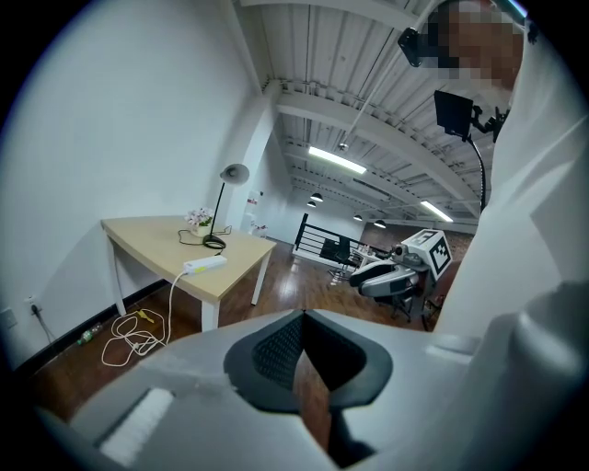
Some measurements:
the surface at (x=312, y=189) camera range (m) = 4.820
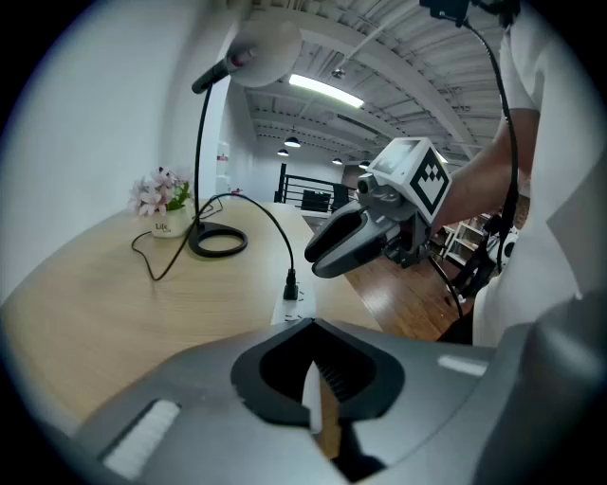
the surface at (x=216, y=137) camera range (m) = 1.082
